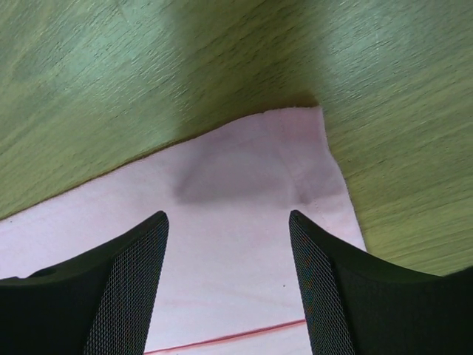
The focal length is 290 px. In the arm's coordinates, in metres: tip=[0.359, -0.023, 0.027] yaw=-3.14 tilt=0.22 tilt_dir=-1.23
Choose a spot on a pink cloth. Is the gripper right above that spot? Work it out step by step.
Pink cloth: pixel (227, 186)
Going straight down, the gripper lands at: (229, 198)
Error right in the picture ≈ 0.000 m
Error up in the picture ≈ 0.009 m
Picture right, in the arm's axes = (cos(yaw), sin(yaw)) = (cos(-3.14), sin(-3.14)) = (-1.000, -0.002)
Picture up, in the arm's axes = (-sin(yaw), cos(yaw)) = (0.002, -1.000)
Move = error right × picture right + error up × picture up = 0.000 × (-1.000, -0.002) + 0.009 × (0.002, -1.000) = (0.000, -0.009) m
Target = tip + move = (0.359, -0.023) + (0.000, -0.009) = (0.359, -0.032) m
Distance to move = √(0.000² + (-0.009)²) = 0.009 m
Lined up (within 0.02 m)? 0.009 < 0.02, so yes
